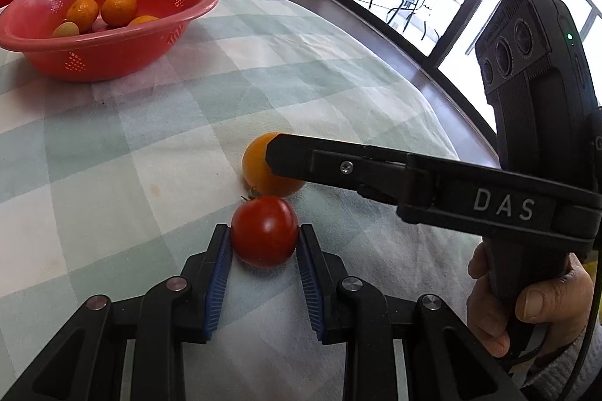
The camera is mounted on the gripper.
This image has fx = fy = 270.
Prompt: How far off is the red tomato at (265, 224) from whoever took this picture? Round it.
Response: It's 11 cm away.

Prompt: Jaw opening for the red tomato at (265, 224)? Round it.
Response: About 3 cm, judging by the image.

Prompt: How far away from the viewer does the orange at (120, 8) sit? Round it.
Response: Its depth is about 20 cm.

